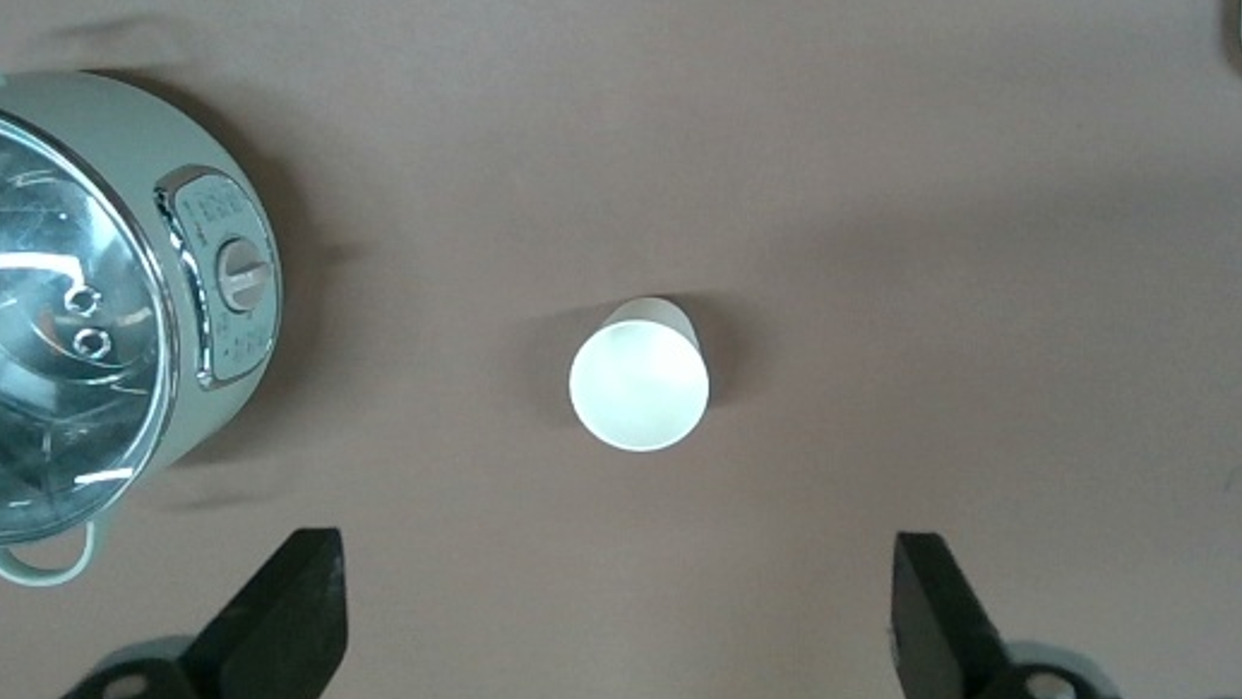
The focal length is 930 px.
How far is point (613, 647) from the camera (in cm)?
64.5
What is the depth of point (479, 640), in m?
0.65
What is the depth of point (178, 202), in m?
0.48
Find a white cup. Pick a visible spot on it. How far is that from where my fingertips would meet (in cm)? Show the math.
Where the fingertips would meet: at (619, 583), depth ≈ 16.4 cm
White cup: at (640, 375), depth ≈ 50.3 cm
Ahead = object depth − fingertip depth = 50.3 − 16.4 = 33.9 cm
Right of the fingertips ≈ -1.0 cm
Down from the fingertips ≈ 1.6 cm
Straight-line distance = √(ahead² + right² + down²) = √(33.9² + (-1.0)² + 1.6²) = 34.0 cm
